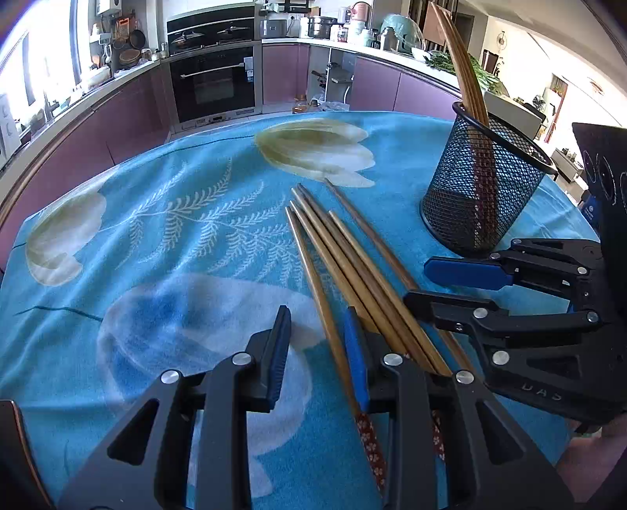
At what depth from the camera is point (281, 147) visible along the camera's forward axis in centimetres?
23.7

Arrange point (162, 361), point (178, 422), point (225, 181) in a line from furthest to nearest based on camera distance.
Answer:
point (225, 181) > point (162, 361) > point (178, 422)

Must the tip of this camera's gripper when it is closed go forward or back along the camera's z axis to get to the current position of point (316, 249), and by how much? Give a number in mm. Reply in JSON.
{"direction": "forward", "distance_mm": 36}

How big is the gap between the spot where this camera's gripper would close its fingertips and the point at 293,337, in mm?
17

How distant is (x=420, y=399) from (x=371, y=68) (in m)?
1.40

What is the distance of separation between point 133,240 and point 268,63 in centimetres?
241.2

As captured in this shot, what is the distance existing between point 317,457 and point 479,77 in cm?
104.0

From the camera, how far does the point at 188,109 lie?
70.91 inches

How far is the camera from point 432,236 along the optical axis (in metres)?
0.18

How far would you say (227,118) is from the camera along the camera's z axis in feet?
6.72

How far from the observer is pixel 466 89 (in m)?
0.13

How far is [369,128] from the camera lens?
11.25 inches

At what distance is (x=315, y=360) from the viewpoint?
0.12 m

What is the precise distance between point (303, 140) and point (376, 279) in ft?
0.59

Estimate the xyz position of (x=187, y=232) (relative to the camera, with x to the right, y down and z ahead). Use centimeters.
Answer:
(-10.0, -1.7, 16.8)

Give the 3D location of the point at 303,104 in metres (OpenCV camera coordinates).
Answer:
(-0.098, -1.174, 1.649)

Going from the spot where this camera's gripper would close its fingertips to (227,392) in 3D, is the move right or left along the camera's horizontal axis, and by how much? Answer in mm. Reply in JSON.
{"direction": "left", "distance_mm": 27}

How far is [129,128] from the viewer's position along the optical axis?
0.91 m

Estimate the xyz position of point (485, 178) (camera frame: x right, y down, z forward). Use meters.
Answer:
(0.120, -0.053, 0.135)

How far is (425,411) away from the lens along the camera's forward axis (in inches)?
2.16

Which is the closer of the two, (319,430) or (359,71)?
(319,430)

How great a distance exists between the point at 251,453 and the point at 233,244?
13.3cm

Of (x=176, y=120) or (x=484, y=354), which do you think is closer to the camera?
(x=484, y=354)

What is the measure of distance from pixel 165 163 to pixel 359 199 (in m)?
0.20

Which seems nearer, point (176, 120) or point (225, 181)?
point (225, 181)

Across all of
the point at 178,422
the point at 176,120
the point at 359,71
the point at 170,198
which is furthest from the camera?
the point at 176,120

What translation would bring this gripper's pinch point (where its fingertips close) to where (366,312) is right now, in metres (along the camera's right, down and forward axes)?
(0.030, -0.001, 0.006)
